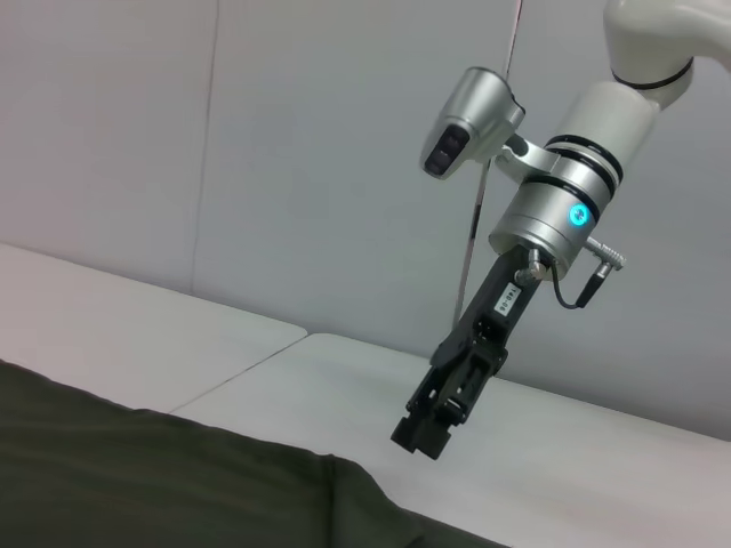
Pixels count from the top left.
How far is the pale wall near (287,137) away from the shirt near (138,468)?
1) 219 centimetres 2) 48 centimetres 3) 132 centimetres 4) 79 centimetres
2
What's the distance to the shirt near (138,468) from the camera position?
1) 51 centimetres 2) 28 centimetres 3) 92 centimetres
1
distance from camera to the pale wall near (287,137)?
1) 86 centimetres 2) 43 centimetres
1
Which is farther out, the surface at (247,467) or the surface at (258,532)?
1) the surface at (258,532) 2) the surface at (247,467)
2
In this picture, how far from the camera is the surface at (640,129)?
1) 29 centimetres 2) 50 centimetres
2
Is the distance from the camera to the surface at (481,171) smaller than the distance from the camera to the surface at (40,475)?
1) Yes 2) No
2
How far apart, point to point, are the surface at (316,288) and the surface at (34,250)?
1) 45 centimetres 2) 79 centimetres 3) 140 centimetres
1
